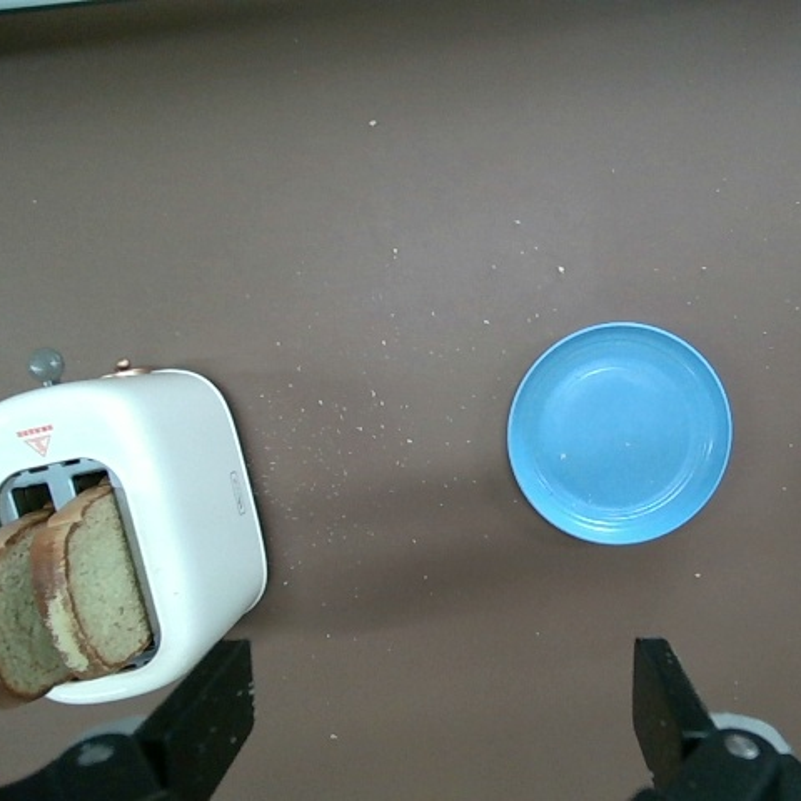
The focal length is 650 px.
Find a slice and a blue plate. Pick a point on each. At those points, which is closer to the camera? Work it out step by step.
Slice: at (89, 599), depth: about 38.1 cm
Blue plate: at (619, 433), depth: about 58.4 cm
Comparison: 38.1 < 58.4
Closer: slice
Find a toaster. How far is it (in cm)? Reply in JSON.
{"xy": [152, 433], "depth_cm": 44.3}
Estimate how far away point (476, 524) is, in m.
0.599
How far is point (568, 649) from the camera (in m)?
0.612
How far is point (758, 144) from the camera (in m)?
0.568
